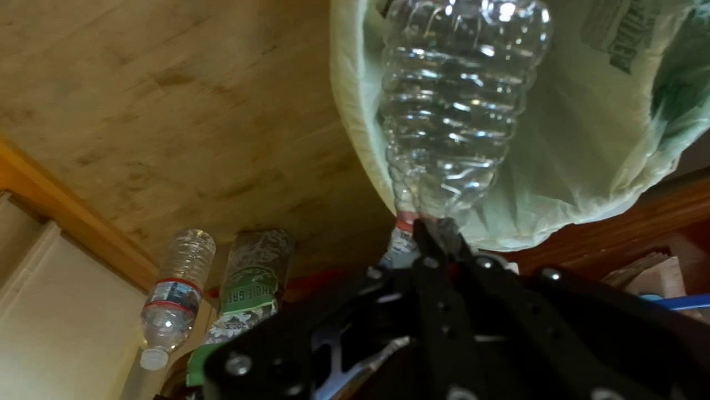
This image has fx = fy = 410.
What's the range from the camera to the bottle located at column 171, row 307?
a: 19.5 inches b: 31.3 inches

a

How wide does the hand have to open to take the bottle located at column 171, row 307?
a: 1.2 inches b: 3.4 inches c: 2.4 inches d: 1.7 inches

c

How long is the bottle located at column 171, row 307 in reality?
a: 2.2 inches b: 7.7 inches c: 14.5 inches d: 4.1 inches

b

